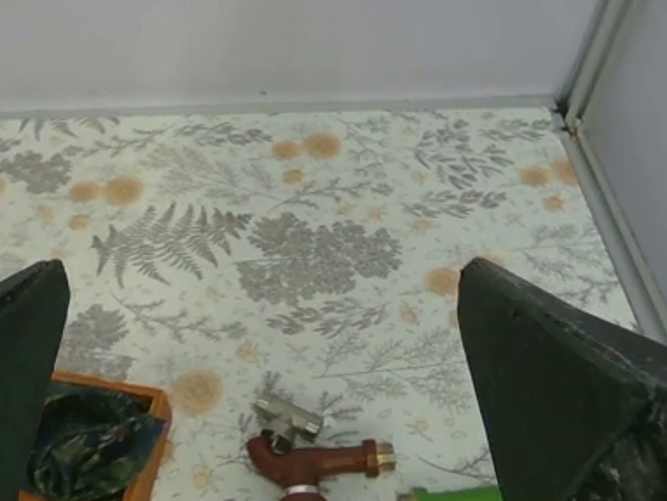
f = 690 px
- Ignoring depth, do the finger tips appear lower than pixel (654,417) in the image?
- no
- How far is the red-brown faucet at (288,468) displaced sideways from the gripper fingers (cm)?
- 1.9 centimeters to the right
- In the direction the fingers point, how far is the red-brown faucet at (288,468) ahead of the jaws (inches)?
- roughly 3.1 inches
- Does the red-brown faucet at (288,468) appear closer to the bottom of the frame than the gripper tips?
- yes
